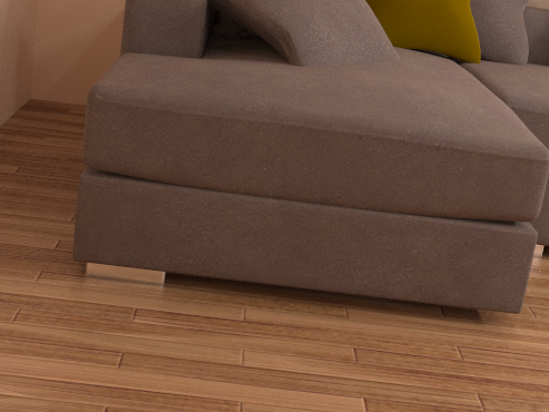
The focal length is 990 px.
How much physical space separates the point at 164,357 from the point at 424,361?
67 cm

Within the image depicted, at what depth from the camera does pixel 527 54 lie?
158 inches

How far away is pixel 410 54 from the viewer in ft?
12.1

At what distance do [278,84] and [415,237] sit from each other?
578 millimetres

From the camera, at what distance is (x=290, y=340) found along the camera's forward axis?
256cm

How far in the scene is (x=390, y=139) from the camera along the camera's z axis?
2.63 m

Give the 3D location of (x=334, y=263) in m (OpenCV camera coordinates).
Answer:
(0.17, 0.16, 2.74)

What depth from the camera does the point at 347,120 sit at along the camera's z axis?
2.63 m

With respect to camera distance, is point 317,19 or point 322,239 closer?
point 322,239

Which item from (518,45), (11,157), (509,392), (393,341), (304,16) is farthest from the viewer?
(518,45)

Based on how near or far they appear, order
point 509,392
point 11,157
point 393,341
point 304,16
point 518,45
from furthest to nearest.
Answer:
point 518,45 → point 11,157 → point 304,16 → point 393,341 → point 509,392

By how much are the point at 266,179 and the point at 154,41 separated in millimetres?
793

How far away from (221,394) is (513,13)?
2.42 metres

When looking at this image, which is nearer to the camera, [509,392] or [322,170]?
[509,392]

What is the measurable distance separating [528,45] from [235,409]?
2421mm

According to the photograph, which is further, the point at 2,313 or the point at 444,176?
the point at 444,176

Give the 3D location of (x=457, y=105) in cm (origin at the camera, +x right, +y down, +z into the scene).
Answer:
(53, -29, 287)

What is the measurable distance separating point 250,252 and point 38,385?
0.76m

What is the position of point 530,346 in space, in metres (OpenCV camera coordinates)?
(0.70, 0.38, 2.72)

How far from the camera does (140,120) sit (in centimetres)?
261

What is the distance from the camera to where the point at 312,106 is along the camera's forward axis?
2.66 m

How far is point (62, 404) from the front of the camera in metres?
2.11

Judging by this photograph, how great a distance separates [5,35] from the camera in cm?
403
